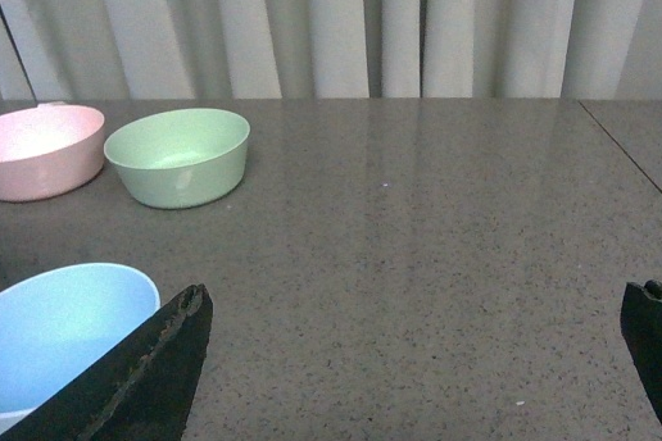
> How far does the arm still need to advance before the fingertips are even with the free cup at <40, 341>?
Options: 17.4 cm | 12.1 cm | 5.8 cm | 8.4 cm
8.4 cm
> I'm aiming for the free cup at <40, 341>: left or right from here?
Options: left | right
left
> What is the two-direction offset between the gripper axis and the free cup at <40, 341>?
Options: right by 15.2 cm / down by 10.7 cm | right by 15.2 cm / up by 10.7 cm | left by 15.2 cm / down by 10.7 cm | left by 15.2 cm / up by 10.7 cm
left by 15.2 cm / down by 10.7 cm
